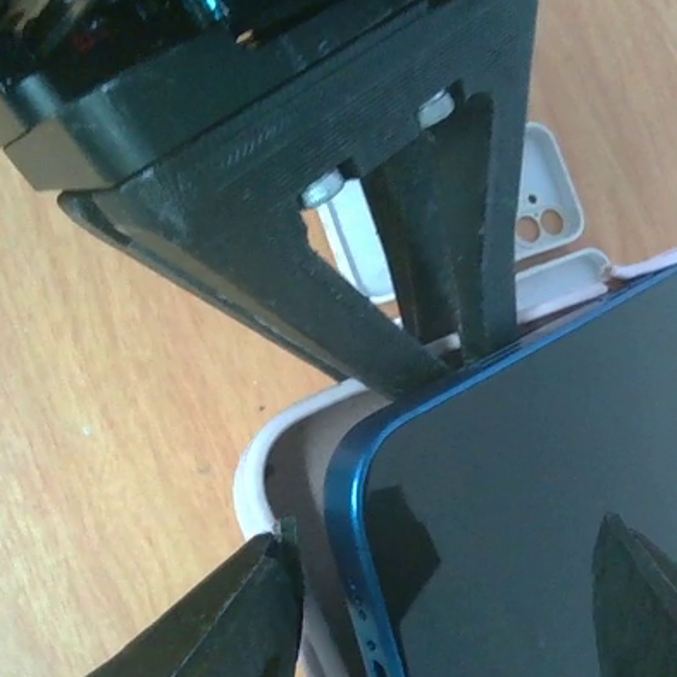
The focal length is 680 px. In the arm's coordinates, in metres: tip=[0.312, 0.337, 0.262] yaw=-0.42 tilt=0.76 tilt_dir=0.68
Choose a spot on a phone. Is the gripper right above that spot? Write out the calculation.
Phone: at (471, 491)
Going straight down, the gripper lands at: (438, 565)
Offset right in the picture ≈ 0.006 m
Offset up in the picture ≈ 0.010 m
Picture right, in the arm's axes = (cos(yaw), sin(yaw)) = (cos(-0.42), sin(-0.42)) = (0.913, -0.408)
Picture up, in the arm's axes = (-sin(yaw), cos(yaw)) = (0.408, 0.913)
Move = offset right × picture right + offset up × picture up = 0.006 × (0.913, -0.408) + 0.010 × (0.408, 0.913) = (0.010, 0.007) m
Goal = tip + move = (0.312, 0.337) + (0.010, 0.007) = (0.322, 0.344) m
Distance to move = √(0.010² + 0.007²) = 0.012 m
Lined up (within 0.02 m)? 0.012 < 0.02, so yes
